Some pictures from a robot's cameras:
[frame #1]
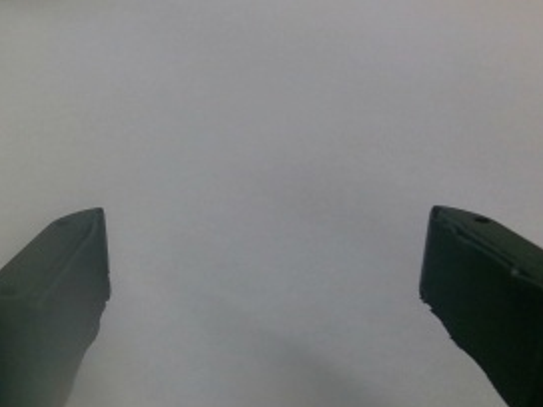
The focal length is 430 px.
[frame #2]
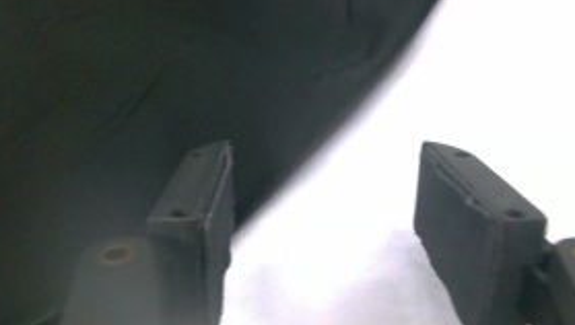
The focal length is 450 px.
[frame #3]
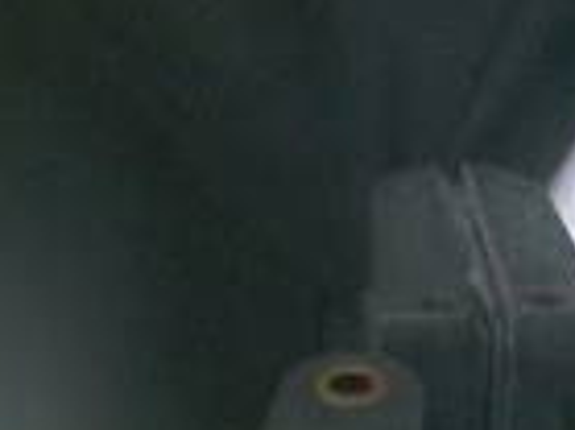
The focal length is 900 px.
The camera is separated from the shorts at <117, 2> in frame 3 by 5.4 in.
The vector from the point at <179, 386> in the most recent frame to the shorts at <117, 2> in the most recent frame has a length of 2.4 in.
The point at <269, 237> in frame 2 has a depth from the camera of 5.1 in.
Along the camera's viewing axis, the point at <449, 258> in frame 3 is 3.2 in out.
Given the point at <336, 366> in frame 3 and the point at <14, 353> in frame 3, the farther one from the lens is the point at <14, 353> in frame 3.
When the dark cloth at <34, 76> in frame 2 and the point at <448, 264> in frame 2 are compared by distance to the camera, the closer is the point at <448, 264> in frame 2.
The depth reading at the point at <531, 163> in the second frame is 5.6 in.
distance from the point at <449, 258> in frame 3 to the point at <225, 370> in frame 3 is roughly 1.5 in
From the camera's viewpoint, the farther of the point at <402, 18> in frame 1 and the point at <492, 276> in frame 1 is the point at <402, 18> in frame 1.
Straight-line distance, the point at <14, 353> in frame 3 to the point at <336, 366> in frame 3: 2.4 in.
